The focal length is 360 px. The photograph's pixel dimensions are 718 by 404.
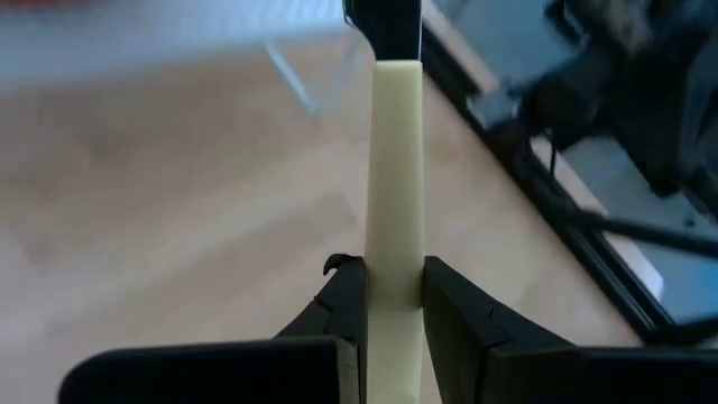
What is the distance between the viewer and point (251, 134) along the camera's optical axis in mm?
375

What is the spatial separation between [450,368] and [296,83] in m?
0.414

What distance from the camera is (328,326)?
65 millimetres

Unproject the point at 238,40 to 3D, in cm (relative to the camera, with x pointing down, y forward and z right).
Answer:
(-11.2, 24.5, -8.4)

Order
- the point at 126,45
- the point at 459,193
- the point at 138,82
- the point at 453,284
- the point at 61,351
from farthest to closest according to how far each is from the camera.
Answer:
the point at 459,193 > the point at 138,82 > the point at 61,351 > the point at 126,45 > the point at 453,284

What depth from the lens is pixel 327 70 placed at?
0.475 m

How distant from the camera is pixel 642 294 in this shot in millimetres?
549

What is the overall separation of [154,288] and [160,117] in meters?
0.162

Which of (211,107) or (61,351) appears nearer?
(61,351)

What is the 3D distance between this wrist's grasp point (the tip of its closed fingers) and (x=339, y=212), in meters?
0.273

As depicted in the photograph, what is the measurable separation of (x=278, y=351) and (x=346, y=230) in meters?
0.339

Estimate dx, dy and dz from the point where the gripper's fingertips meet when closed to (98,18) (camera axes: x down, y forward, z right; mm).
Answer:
(-120, 85, -153)

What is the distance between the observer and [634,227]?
1.564ft

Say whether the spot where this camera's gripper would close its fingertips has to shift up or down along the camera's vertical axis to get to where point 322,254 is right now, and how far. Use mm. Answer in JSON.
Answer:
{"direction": "down", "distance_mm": 27}

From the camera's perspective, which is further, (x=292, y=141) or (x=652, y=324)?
(x=652, y=324)

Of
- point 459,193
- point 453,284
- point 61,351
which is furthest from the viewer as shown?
point 459,193

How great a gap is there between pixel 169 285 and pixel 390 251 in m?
0.243

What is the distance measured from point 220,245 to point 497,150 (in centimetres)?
43.4

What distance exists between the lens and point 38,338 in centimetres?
22.8

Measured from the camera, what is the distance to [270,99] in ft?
1.339

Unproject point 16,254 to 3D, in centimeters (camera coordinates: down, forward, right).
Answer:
(3.3, 24.2, -23.2)

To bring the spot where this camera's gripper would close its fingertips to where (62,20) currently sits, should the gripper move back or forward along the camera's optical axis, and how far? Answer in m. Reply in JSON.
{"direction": "forward", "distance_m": 0.075}

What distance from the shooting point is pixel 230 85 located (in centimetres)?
39.0

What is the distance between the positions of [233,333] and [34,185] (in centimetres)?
18.3

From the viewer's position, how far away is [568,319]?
18.59 inches

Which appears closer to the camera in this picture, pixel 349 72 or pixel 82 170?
pixel 82 170

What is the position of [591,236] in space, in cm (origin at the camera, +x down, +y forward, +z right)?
(4.7, 55.5, 35.4)
